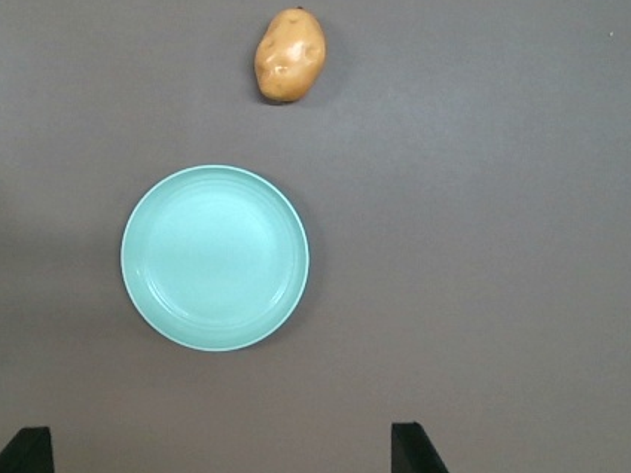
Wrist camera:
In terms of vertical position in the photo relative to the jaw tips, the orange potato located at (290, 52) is further up.
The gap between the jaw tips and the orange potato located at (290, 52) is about 17.7in.
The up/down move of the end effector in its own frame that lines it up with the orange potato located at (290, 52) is 6.4in up.
